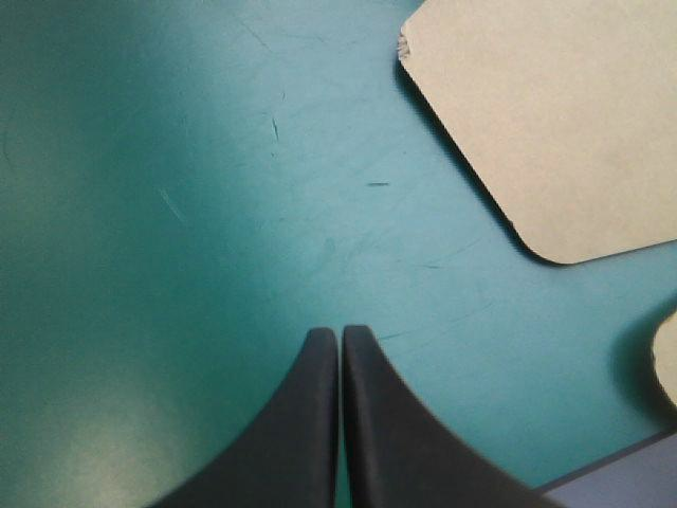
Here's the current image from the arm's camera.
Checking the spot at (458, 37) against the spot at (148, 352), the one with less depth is the spot at (148, 352).
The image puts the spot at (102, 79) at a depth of 23.4cm.
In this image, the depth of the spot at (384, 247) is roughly 21.2cm.
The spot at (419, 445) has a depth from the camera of 7.2cm.
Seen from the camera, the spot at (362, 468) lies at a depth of 6.8cm.
